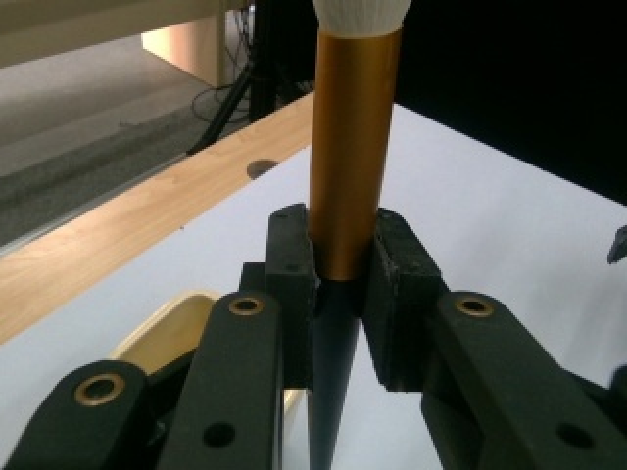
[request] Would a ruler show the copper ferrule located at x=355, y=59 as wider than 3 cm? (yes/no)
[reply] no
